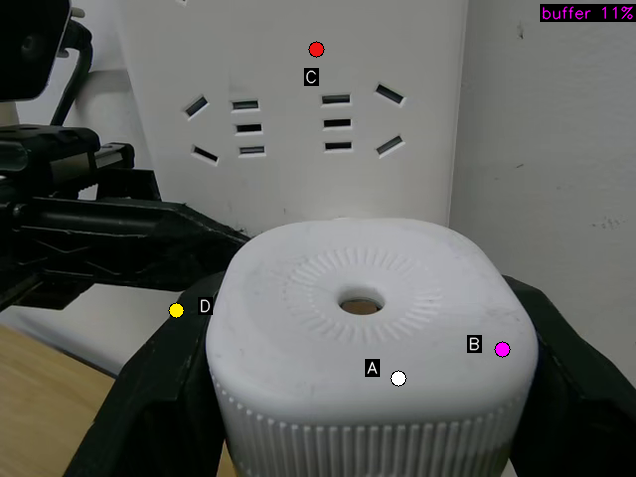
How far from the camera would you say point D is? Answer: About 7.5 cm.
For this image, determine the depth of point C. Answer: About 8.7 cm.
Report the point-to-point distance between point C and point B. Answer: About 7.2 cm.
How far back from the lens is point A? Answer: About 5.8 cm.
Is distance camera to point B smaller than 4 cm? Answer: No.
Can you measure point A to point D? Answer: About 4.3 cm.
